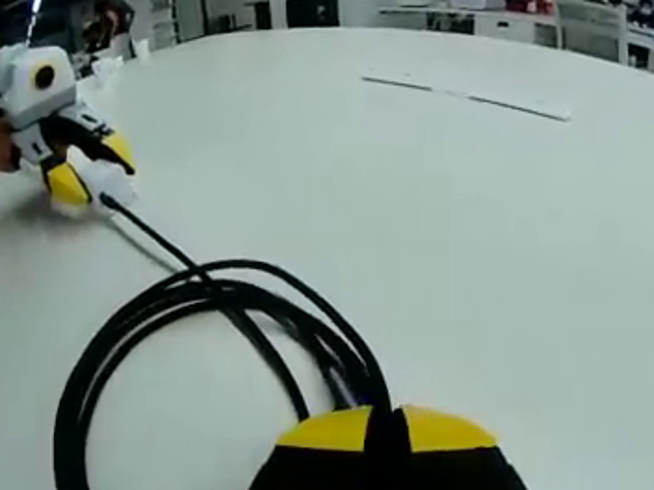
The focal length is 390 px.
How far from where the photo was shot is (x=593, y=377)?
0.417 feet

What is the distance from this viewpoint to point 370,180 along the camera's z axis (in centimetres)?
27.9

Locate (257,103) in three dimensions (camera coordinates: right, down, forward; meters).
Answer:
(-0.097, -0.188, 0.496)

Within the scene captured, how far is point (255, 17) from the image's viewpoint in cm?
341.6

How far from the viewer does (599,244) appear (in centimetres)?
19.2

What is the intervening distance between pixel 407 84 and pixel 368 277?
392 millimetres

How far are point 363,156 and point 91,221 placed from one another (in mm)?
237

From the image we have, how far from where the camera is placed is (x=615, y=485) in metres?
0.089

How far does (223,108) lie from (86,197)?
0.273 meters

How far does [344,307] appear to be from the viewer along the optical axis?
18.3cm

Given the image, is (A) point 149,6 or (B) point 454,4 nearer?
(B) point 454,4

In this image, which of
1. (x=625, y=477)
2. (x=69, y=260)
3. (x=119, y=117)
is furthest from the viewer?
(x=119, y=117)

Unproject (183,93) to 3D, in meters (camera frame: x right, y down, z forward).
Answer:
(-0.268, -0.269, 0.640)

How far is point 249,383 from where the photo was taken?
0.154 meters

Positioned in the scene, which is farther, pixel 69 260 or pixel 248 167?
pixel 248 167

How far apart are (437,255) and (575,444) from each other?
12.2 centimetres

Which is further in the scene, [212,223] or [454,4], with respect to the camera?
[454,4]

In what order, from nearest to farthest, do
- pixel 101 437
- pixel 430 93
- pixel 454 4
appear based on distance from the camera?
pixel 101 437 < pixel 430 93 < pixel 454 4

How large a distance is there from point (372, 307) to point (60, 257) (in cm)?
24.0

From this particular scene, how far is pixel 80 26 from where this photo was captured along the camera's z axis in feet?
14.986

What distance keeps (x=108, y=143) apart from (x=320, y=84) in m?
0.338

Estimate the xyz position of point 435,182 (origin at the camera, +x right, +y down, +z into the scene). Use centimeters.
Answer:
(7.7, -4.5, 27.0)

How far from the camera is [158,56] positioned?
1.400 m
